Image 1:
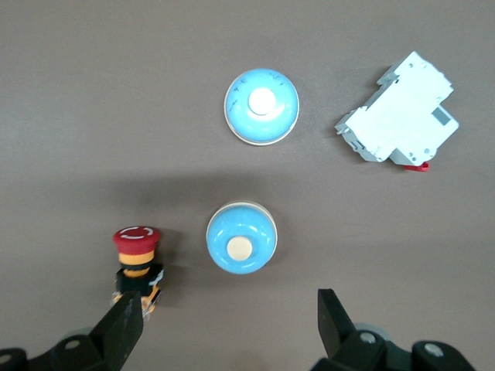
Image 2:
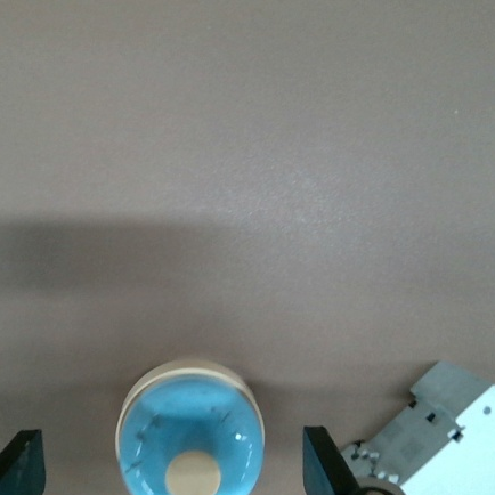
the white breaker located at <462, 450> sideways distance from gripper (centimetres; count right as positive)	11.1
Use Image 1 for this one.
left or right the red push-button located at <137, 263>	left
